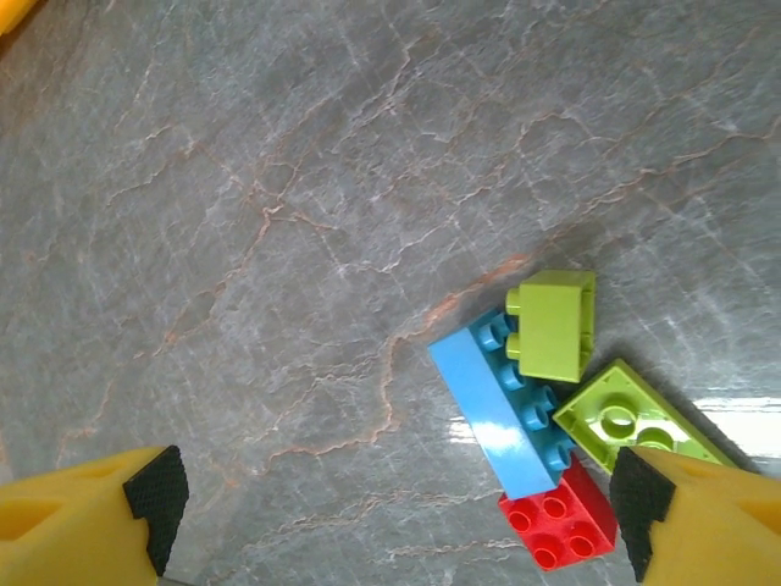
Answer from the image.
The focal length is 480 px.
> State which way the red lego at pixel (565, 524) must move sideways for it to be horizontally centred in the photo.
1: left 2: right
1: left
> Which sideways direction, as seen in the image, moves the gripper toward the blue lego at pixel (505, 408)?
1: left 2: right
2: right
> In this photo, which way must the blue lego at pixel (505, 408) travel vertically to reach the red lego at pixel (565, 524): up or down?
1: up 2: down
2: down
